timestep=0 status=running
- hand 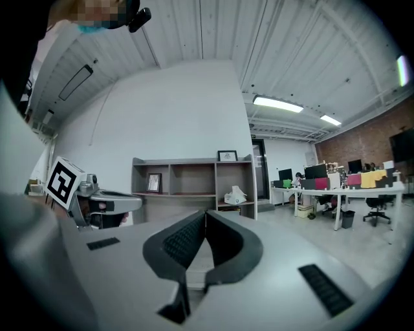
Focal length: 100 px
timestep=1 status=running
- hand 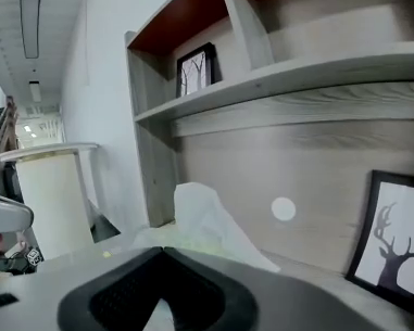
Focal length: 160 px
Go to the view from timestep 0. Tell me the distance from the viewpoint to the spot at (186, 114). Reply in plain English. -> That's 84.1 cm.
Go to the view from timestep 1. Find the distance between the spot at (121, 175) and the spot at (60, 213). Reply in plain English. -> Somewhere around 38.6 cm.
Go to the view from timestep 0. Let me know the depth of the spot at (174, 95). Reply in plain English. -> Looks like 89.3 cm.
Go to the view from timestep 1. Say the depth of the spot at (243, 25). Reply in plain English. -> Roughly 19.1 cm from the viewpoint.
